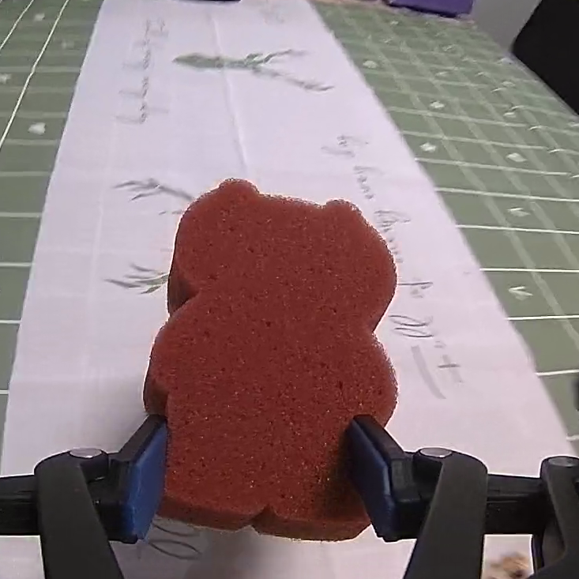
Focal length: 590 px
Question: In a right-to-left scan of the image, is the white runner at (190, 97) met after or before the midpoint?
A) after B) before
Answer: A

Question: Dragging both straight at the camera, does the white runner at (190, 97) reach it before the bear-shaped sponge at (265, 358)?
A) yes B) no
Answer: B

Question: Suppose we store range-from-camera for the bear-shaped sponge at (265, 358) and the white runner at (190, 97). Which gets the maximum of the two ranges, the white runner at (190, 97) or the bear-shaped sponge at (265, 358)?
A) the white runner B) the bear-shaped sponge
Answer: A

